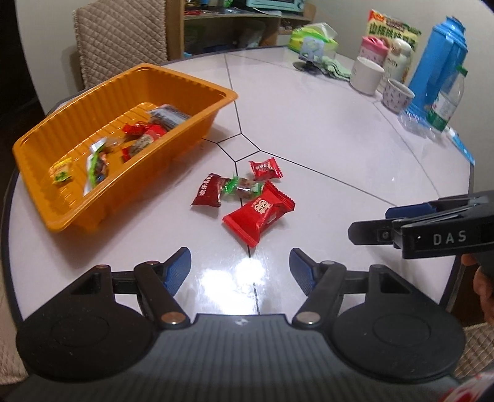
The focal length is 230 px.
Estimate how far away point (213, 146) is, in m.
0.32
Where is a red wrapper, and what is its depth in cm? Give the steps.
Pixel: (251, 219)
Edge pixels: (236, 234), (281, 192)
Size in the image = sqrt((281 - 236)^2 + (234 - 192)^2) = 62 px
Physical size ≈ 6.4 cm
Distance from the camera = focal length * physical size / size in the image = 230 * 6.4 / 62 = 23.7 cm
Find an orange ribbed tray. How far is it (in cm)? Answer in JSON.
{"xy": [100, 113], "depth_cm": 30.9}
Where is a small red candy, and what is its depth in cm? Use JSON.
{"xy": [210, 191], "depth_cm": 25.2}
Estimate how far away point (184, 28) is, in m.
1.09
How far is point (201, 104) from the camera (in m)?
0.32
